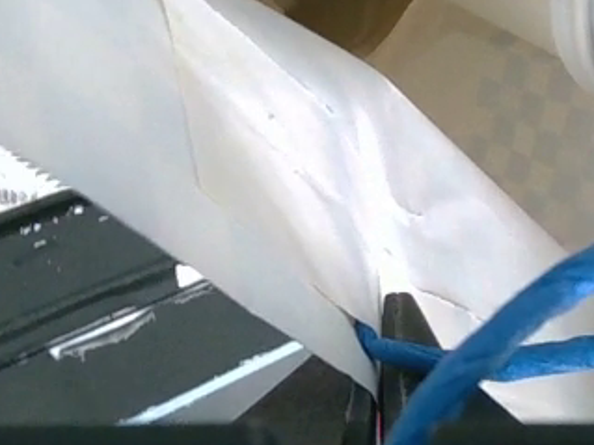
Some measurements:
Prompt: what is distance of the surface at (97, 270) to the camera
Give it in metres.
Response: 0.384 metres

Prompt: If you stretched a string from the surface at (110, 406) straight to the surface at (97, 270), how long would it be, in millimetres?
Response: 75 millimetres

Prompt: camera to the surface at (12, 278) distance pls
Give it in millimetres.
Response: 368 millimetres

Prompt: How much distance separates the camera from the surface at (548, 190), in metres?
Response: 0.257 metres

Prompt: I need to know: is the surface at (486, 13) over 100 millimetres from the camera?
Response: Yes

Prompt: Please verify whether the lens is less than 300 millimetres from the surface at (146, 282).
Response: No

